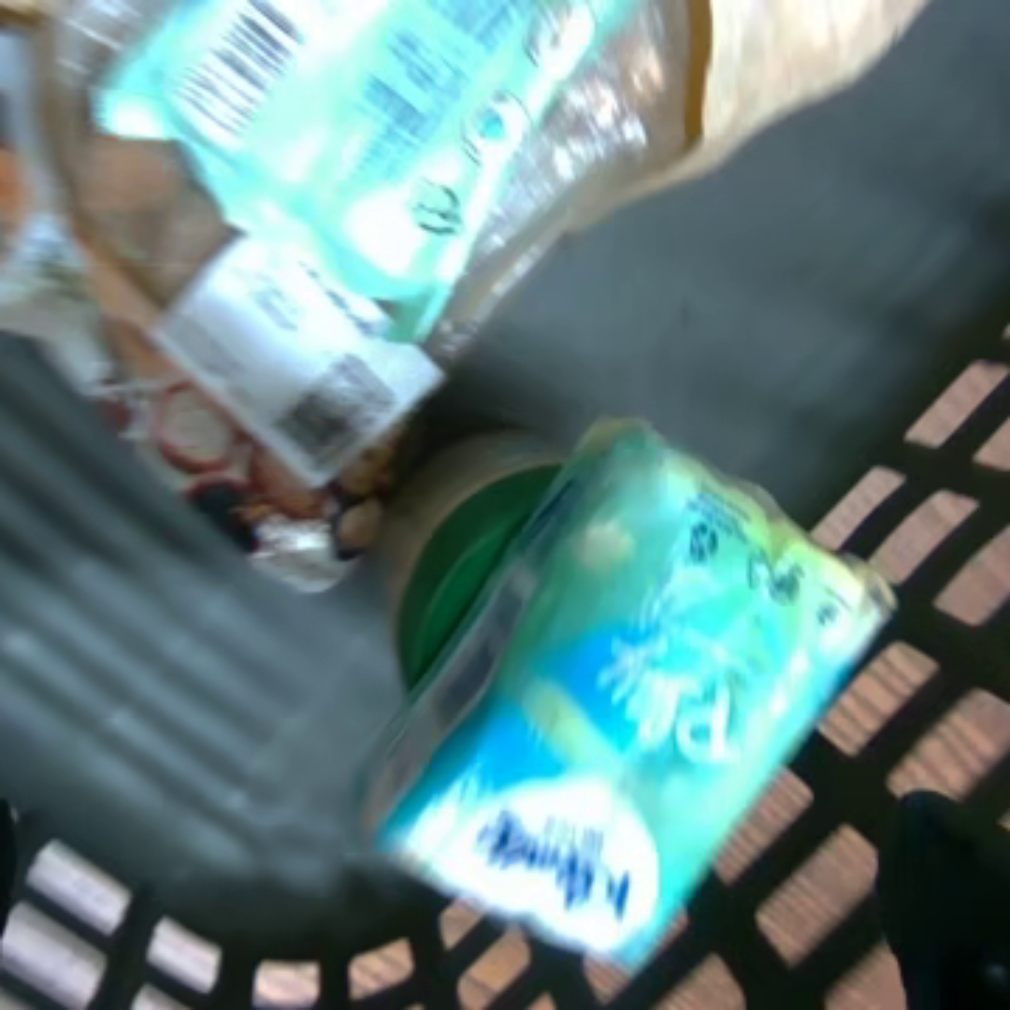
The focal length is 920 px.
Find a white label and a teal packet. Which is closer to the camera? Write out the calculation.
White label: at (273, 335), depth ≈ 19.2 cm
Teal packet: at (652, 649), depth ≈ 13.2 cm
Compare the depths: 13.2 < 19.2
Closer: teal packet
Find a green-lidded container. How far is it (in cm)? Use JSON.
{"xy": [472, 495], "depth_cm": 17.4}
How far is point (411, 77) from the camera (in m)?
0.16
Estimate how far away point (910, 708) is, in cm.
18.3
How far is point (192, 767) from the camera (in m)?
0.25
